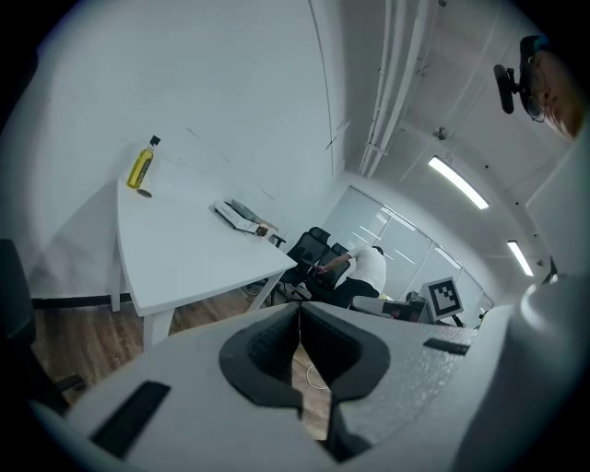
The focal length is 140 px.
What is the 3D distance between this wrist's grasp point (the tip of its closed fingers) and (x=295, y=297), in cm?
227.1

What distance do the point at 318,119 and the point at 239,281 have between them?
154.7cm

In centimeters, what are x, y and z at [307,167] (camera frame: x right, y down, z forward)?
(11.9, -81.8, 154.5)

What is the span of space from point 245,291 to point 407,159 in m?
3.990

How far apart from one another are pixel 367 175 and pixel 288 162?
90.46 inches

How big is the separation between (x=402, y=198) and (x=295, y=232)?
2403 mm

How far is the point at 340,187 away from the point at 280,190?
77.03 inches

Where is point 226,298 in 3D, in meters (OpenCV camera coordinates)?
(-0.734, 0.641, 1.277)

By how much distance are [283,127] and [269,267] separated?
3.295 feet

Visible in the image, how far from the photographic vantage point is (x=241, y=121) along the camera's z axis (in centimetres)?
61.6

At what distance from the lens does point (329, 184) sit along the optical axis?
8.389 ft

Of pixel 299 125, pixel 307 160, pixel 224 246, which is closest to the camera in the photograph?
pixel 224 246

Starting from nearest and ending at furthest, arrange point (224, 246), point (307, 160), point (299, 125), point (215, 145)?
point (224, 246), point (215, 145), point (299, 125), point (307, 160)

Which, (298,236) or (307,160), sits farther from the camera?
(298,236)

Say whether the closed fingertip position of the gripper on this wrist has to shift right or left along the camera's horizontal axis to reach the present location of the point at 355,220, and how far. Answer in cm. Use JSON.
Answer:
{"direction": "right", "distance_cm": 119.9}

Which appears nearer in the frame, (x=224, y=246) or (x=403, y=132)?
(x=224, y=246)

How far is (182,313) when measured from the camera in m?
0.787

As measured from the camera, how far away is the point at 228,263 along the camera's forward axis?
0.434 meters

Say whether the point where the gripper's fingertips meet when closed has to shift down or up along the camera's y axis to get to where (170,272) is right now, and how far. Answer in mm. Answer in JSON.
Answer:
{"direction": "down", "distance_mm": 27}

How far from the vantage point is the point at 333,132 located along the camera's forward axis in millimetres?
1509

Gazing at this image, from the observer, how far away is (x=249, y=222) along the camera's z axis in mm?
840

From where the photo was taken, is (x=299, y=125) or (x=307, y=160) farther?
(x=307, y=160)

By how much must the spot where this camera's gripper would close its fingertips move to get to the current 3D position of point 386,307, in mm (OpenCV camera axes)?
(149, 72, 95)

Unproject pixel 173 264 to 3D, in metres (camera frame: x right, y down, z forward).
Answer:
(-0.294, 0.066, 0.264)

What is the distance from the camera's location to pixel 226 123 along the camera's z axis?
561mm

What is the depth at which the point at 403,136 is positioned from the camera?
209.6 cm

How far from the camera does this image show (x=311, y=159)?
1515 mm
